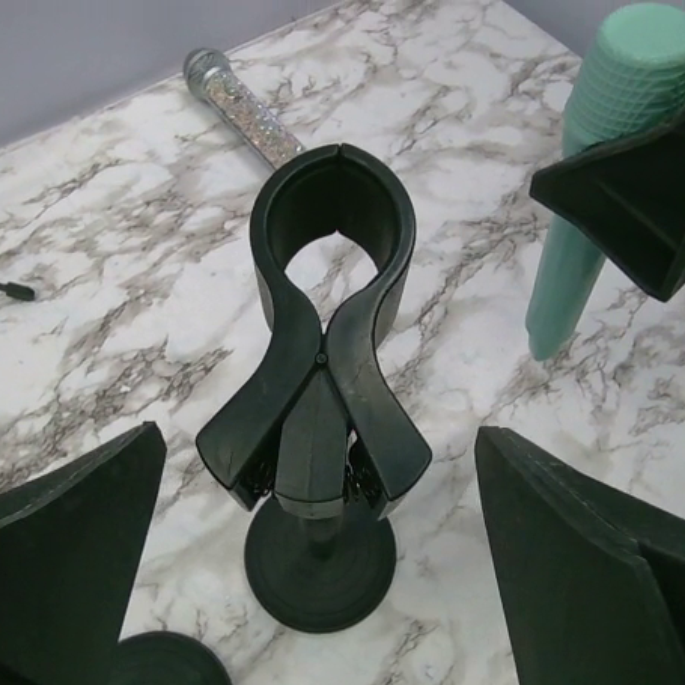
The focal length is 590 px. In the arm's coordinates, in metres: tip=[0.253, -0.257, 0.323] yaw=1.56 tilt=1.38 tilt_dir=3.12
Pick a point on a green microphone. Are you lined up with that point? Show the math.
Green microphone: at (637, 76)
Spot straight below the gripper: (323, 442)
Offset right in the image ≈ 0.109 m
Offset up in the image ≈ 0.134 m
Image right, in the arm's axes = (cos(yaw), sin(yaw)) = (cos(1.56), sin(1.56)) = (0.011, 1.000)
Image up, in the arm's axes = (-sin(yaw), cos(yaw)) = (-1.000, 0.011)
Move = offset right × image right + offset up × image up = 0.109 × (0.011, 1.000) + 0.134 × (-1.000, 0.011) = (-0.133, 0.110) m
Goal = tip + move = (0.253, -0.257) + (-0.133, 0.110) = (0.120, -0.147) m
Length of the move = √((-0.133)² + 0.110²) = 0.173 m
Lined up (within 0.02 m)? 0.173 ≥ 0.02, so no
